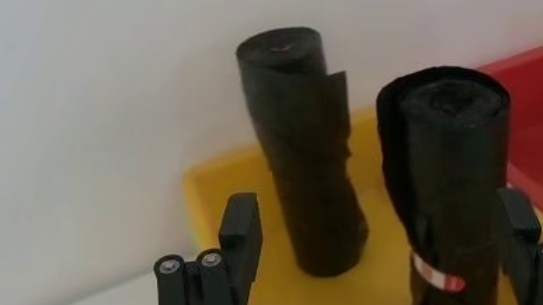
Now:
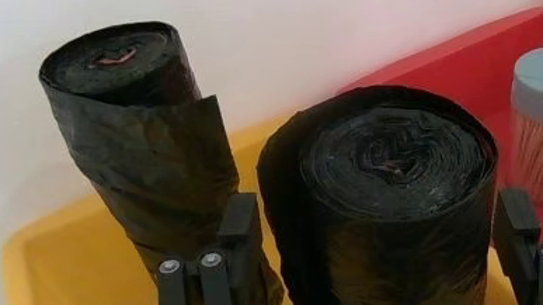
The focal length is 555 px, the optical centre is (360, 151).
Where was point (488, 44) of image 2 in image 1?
out of view
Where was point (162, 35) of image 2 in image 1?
[309, 35]
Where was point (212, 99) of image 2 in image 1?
[340, 73]
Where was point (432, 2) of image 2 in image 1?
[498, 26]
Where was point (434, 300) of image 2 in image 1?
[470, 185]
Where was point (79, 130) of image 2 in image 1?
[258, 89]
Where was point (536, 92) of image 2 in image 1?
out of view
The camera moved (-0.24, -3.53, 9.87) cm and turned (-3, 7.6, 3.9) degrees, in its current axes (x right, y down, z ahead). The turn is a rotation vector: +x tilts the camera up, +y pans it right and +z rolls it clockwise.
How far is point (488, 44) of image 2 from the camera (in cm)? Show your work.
Same point in image 1: out of view, so can't triangulate
Estimated depth ~ 37.4 cm
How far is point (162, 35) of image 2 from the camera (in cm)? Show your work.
Same point in image 1: (309, 35)
Lens distortion: small
Corrected for the turn = (309, 35) rotated by (3, -7.6, -3.9) degrees = (223, 8)
Disparity in x = 223 - 162 = 61 px
Pixels from centre = 223 - 360 = -137 px
Depth = (focal length * move right - pixels from centre * move ahead) / disparity = (555 * (-0.24) - (-137) * 9.87) / 61 = (-133.2 - (-1352.19)) / 61 = 1218.99 / 61 = 20.0 cm
